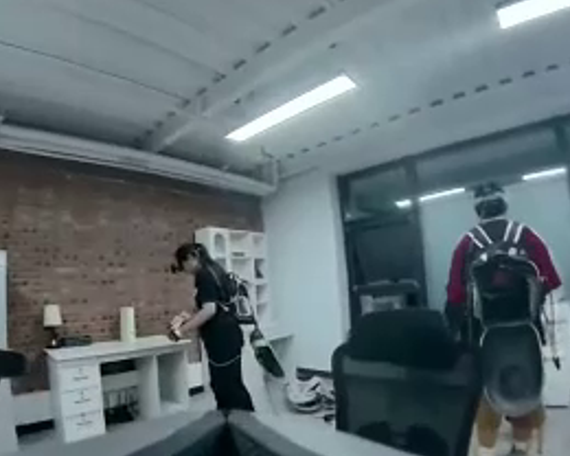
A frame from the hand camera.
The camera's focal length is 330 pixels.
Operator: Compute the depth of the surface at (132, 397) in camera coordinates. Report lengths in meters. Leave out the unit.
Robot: 2.766
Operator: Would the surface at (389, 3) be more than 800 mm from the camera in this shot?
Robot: yes
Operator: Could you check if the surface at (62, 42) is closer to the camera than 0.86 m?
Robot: no
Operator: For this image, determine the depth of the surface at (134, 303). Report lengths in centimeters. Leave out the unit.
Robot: 310.9
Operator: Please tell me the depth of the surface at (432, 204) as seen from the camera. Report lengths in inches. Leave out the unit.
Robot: 150.0
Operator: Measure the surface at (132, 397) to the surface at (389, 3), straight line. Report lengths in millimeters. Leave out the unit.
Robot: 3778
